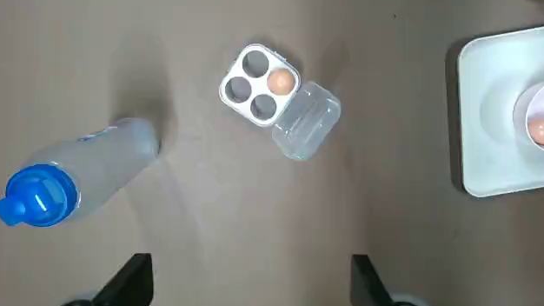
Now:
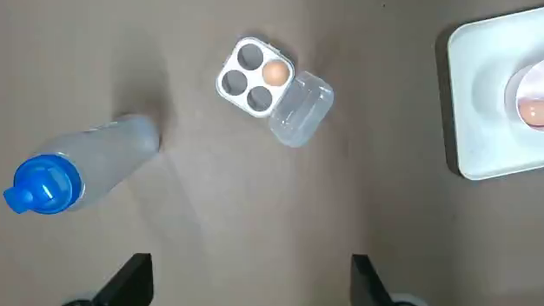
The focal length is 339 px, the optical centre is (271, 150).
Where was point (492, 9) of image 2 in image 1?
[505, 24]
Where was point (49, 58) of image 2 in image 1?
[47, 57]
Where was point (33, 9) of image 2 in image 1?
[32, 6]
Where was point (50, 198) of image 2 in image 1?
[44, 211]
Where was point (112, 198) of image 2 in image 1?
[108, 202]
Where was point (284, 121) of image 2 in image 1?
[288, 131]
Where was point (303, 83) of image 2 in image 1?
[309, 94]
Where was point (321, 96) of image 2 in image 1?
[329, 110]
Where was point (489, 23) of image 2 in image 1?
[502, 38]
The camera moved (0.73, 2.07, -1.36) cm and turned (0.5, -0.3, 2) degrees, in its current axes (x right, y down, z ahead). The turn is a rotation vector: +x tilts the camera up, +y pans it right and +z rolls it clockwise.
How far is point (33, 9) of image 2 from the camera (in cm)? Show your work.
Same point in image 1: (32, 6)
Lens distortion: small
Corrected for the turn = (32, 6) rotated by (-0.5, 0.3, -2) degrees = (31, 18)
Parallax in y = 18 − 9 = 9 px, too small to triangulate
Depth ≈ 53.3 cm
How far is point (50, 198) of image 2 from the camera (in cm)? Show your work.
Same point in image 1: (44, 211)
Lens distortion: small
Corrected for the turn = (44, 211) rotated by (-0.5, 0.3, -2) degrees = (48, 222)
Parallax in y = 222 − 198 = 24 px
Pixels from centre = 222 − 150 = 72 px
Depth = (focal length × move down − pixels from centre × move ahead) ÷ parallax = (339 × 2.07 − 72 × (-1.36)) ÷ 24 = (701.73 − (-97.92)) ÷ 24 = 799.65 ÷ 24 = 33.3 cm
